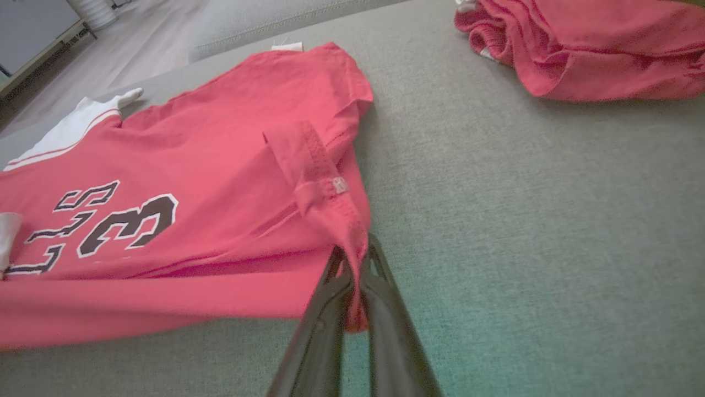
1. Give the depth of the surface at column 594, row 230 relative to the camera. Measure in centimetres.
13.6
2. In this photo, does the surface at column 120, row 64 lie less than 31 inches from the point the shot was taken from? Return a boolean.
false
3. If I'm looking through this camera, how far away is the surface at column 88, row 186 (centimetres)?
22.3
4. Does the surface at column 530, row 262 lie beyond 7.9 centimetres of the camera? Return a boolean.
true
